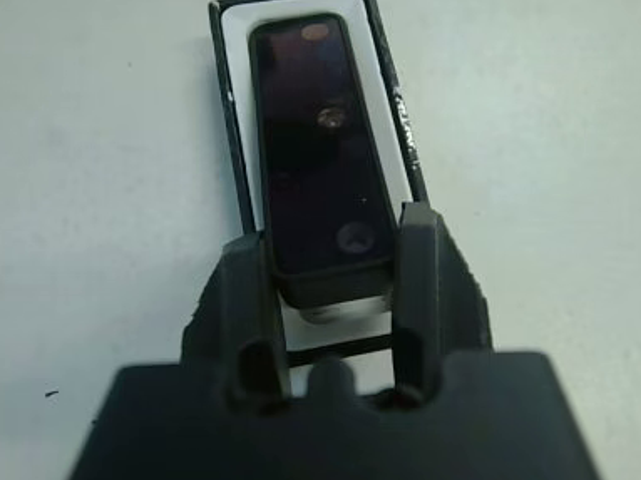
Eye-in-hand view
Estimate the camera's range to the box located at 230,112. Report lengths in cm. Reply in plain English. In this image, the depth of the box located at 230,112 is roughly 13.8 cm.
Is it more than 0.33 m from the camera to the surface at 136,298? no
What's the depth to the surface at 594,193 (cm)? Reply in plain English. The z-distance from the camera to the surface at 594,193 is 15.2 cm.
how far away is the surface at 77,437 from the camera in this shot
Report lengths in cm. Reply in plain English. The surface at 77,437 is at a depth of 13.5 cm.
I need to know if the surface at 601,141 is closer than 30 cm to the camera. yes
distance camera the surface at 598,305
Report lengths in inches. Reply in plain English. The camera sees the surface at 598,305 at a depth of 5.6 in.
